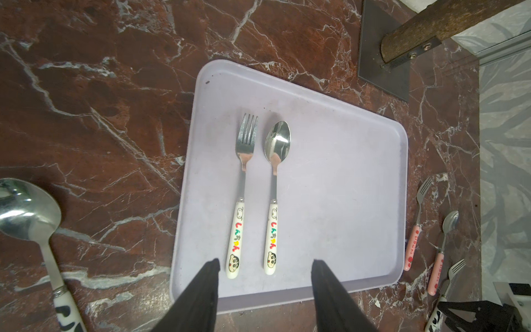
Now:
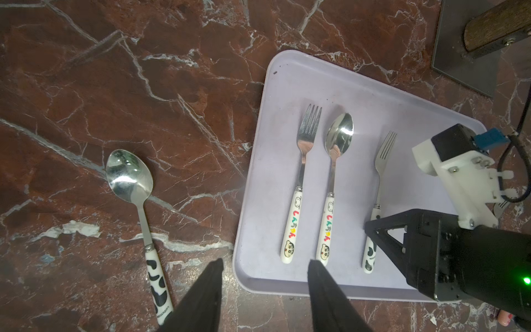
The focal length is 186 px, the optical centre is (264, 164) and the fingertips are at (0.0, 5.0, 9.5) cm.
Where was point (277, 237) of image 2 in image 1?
[221, 252]
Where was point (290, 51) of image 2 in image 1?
[221, 60]
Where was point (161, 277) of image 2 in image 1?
[78, 324]
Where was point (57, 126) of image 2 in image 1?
out of view
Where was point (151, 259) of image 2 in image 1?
[63, 305]
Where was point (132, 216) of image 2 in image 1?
[33, 256]
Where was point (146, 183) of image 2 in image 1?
[50, 215]
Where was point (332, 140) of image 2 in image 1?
[271, 148]
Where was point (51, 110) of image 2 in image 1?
out of view
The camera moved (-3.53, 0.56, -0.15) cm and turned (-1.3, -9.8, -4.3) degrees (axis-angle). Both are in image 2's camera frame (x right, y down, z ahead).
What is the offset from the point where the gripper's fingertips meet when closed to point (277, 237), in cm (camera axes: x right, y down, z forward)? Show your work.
In image 1: (221, 252)
Lens distortion: small
With the camera's turn undone = (221, 252) rotated by (1.3, 9.8, 4.3) degrees = (248, 242)
Shift in x = 248 - 277 = -29 px
Pixels from centre = 248 - 264 = -16 px
Depth = (focal length * move right - pixels from centre * move ahead) / shift = (186 * (-3.53) - (-16) * (-0.15)) / (-29) = (-656.58 - 2.4) / (-29) = -658.98 / (-29) = 22.7 cm
Right of the camera ≈ 1.6 cm
Down from the camera ≈ 8.2 cm
Offset = (right, down, depth) - fingertips = (1.6, 8.2, 22.7) - (0.0, 5.0, 9.5) = (1.6, 3.2, 13.2) cm
Would closing now pinch that exact spot? no
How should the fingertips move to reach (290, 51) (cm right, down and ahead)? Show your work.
In image 1: (221, 60)
Lens distortion: small
With the camera's turn undone = (221, 60) rotated by (1.3, 9.8, 4.3) degrees = (261, 55)
Shift in x = 261 - 290 = -29 px
Pixels from centre = 261 - 264 = -3 px
Depth = (focal length * move right - pixels from centre * move ahead) / shift = (186 * (-3.53) - (-3) * (-0.15)) / (-29) = (-656.58 - 0.45) / (-29) = -657.03 / (-29) = 22.7 cm
Right of the camera ≈ 3.2 cm
Down from the camera ≈ -13.0 cm
Offset = (right, down, depth) - fingertips = (3.2, -13.0, 22.7) - (0.0, 5.0, 9.5) = (3.2, -18.0, 13.2) cm
Would closing now pinch that exact spot? no
